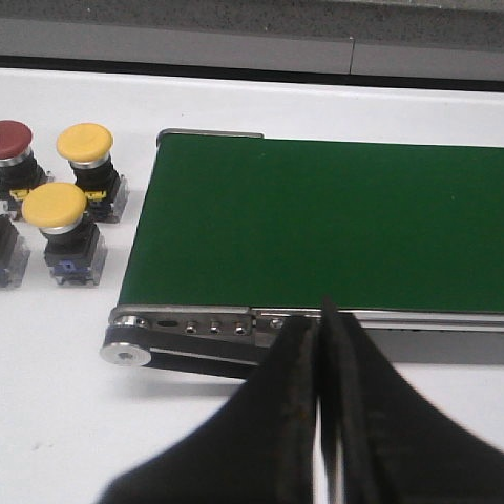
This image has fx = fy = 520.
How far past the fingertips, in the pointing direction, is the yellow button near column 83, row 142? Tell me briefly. 28.0 cm along the approach axis.
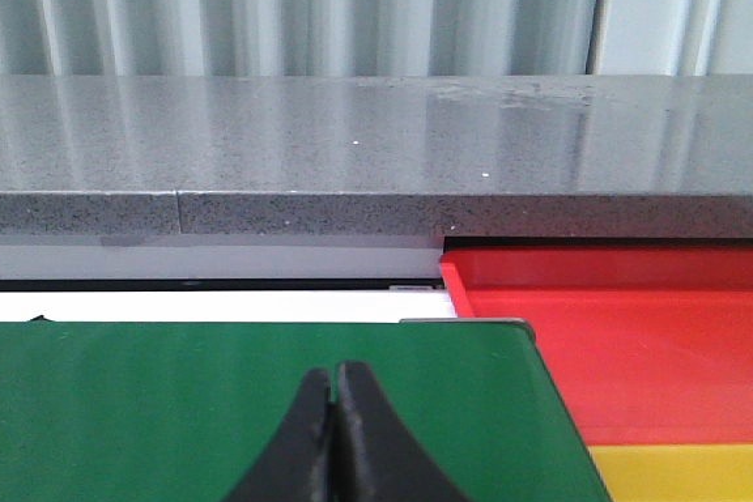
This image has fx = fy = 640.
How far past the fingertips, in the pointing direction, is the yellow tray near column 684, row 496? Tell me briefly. 16.4 cm along the approach axis.
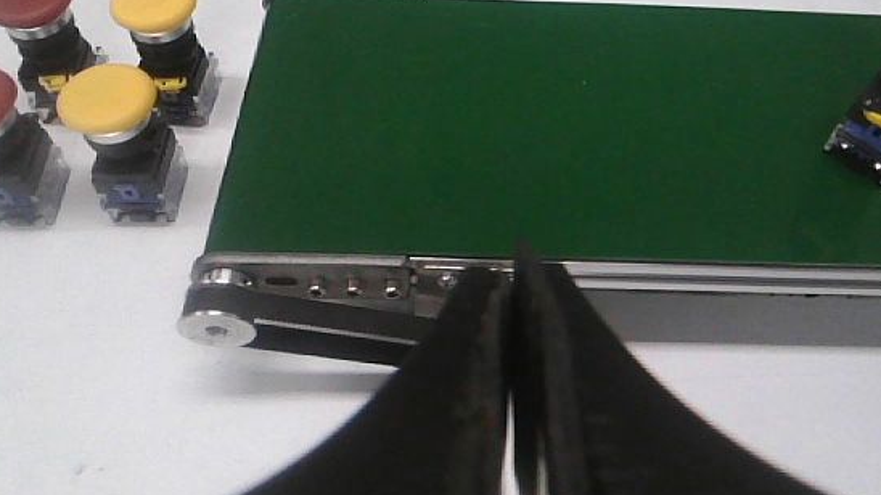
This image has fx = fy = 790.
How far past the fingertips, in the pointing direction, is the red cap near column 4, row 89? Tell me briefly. 23.0 cm along the approach axis.
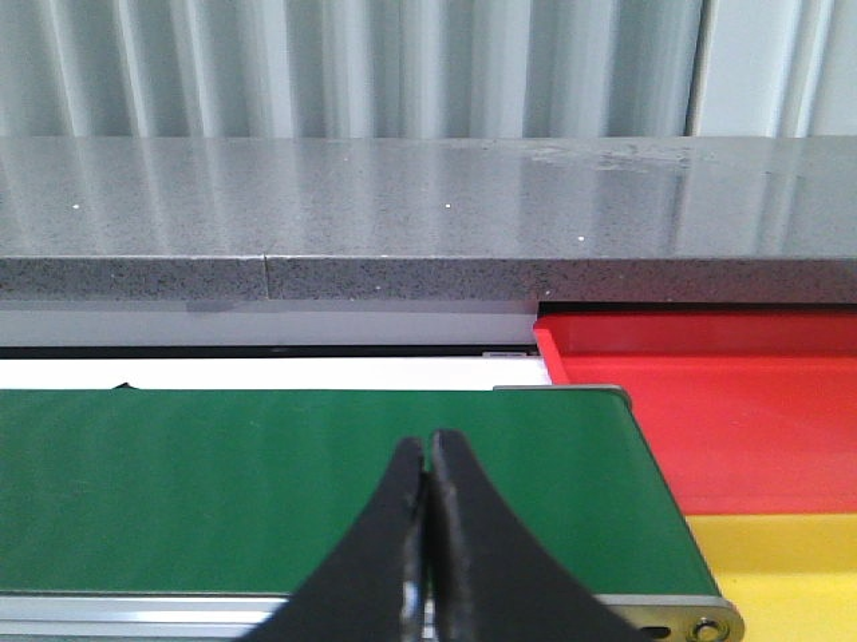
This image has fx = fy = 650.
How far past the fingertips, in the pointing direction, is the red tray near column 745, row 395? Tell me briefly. 33.6 cm along the approach axis.
